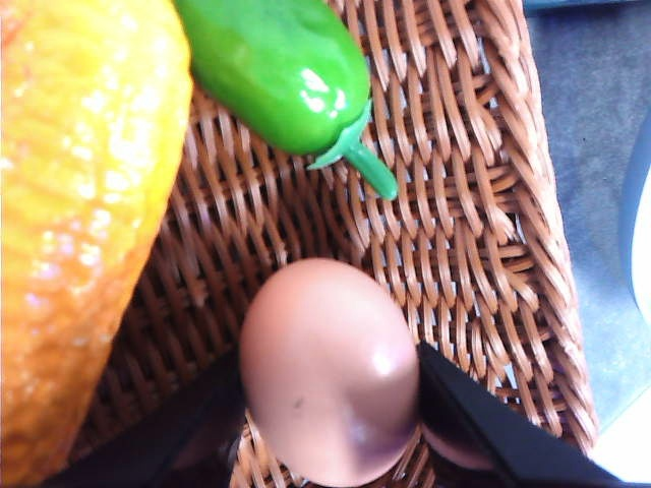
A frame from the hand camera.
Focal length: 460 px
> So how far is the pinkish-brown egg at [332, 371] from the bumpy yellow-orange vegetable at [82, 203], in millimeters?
I get 52mm.
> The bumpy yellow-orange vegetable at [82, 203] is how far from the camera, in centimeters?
The bumpy yellow-orange vegetable at [82, 203] sits about 7.4cm away.
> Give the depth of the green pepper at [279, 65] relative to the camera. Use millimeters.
I'd say 94mm.
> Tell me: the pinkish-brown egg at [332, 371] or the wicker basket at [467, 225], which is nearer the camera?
Pretty sure it's the pinkish-brown egg.
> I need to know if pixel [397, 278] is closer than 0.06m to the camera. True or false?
false
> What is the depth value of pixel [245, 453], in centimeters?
Depth: 9.9cm.
